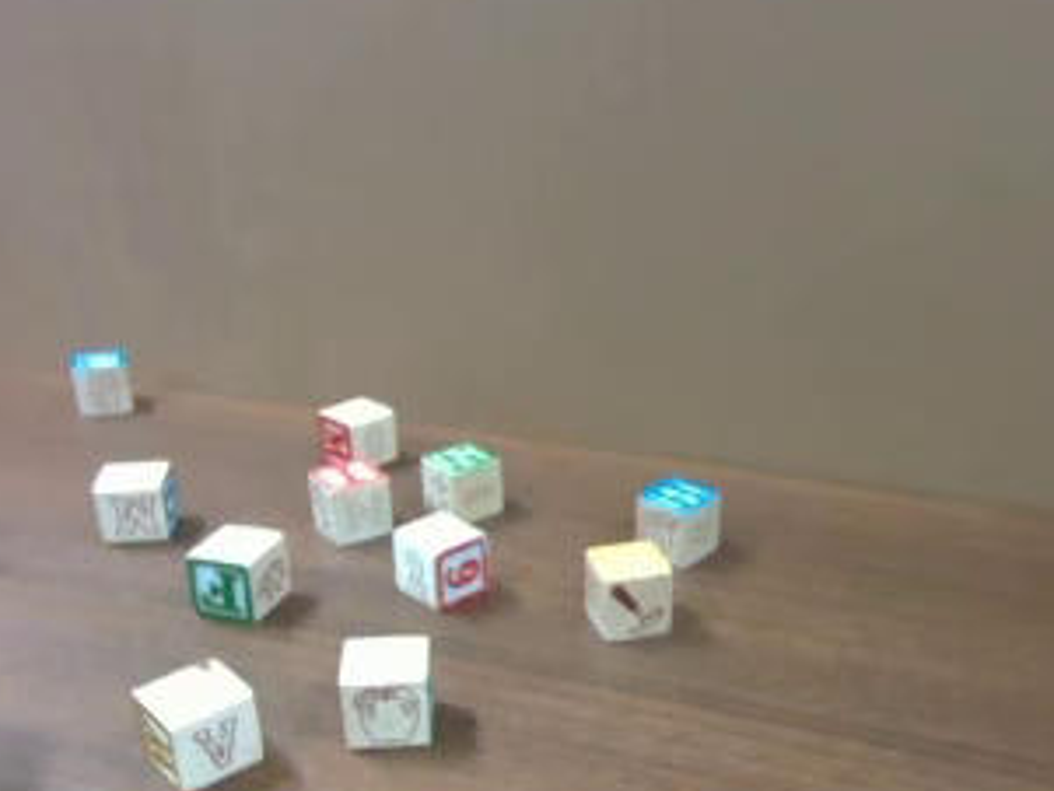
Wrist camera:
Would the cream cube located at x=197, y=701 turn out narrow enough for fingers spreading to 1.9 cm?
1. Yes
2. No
2
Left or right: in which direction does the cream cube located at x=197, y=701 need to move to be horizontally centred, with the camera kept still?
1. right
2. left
1
